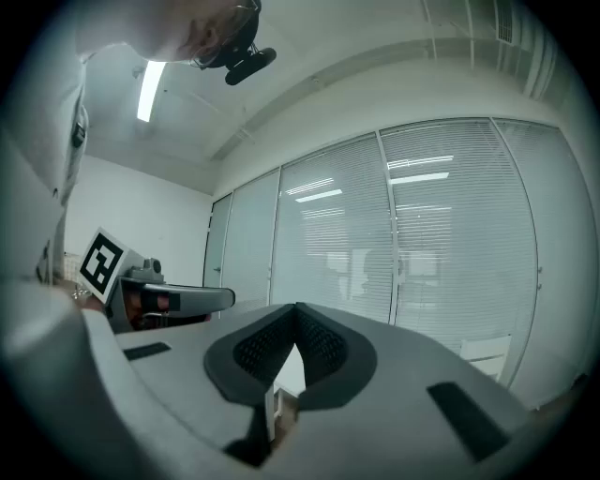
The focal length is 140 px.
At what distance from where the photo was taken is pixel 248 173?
6.754 feet

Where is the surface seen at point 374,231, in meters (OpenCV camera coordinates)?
(0.516, -0.046, 0.923)

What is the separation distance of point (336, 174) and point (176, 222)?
2.995m

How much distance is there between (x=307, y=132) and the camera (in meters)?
1.472

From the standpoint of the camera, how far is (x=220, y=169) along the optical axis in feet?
9.759

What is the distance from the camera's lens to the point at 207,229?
2.770 m

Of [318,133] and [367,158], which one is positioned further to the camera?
[318,133]

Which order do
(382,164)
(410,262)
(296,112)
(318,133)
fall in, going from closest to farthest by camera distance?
(410,262) → (382,164) → (318,133) → (296,112)

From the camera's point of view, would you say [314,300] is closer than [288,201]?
Yes

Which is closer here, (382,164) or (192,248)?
(382,164)

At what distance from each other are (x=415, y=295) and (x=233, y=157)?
354.0 cm

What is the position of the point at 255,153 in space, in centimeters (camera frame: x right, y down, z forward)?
(-75.0, -140.4, 209.2)

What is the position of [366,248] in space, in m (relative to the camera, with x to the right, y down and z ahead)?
(0.459, 0.078, 0.940)

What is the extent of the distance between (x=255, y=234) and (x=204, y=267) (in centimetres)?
182.9

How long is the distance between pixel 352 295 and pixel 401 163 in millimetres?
1044

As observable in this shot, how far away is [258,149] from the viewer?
206.5 centimetres

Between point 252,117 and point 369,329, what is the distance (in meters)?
3.121

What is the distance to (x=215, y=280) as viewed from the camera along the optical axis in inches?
86.32

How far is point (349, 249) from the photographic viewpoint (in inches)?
39.70

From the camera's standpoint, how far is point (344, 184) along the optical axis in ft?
3.645

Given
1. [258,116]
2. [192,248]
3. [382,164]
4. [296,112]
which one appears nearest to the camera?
[382,164]

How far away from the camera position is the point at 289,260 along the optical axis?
131.3 cm

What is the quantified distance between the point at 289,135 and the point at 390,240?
70.29 inches
